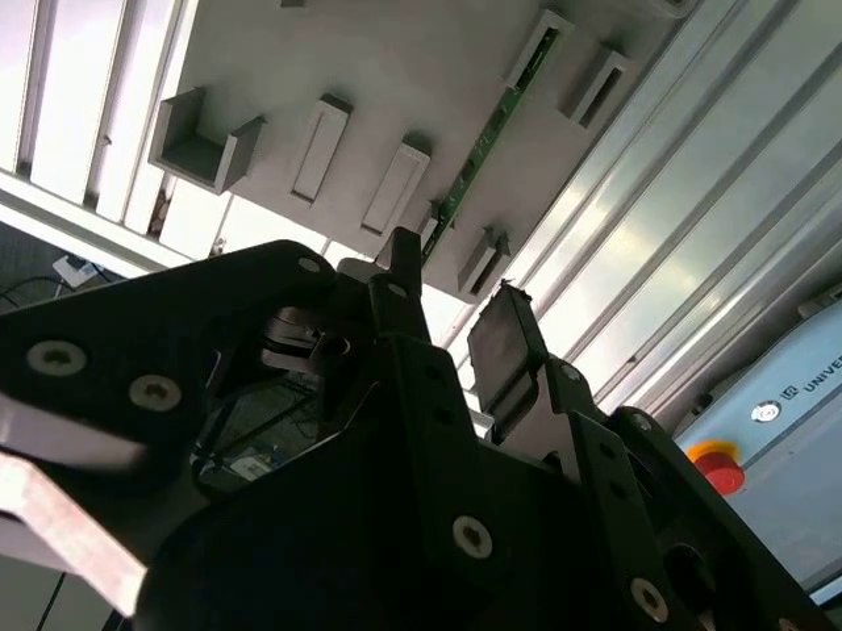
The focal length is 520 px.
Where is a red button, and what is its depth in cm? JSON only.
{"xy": [717, 466], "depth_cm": 32.8}
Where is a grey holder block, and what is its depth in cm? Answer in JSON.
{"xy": [212, 164], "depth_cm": 27.2}
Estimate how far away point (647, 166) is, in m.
0.29
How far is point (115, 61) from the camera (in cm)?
27.4
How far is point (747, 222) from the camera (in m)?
0.30
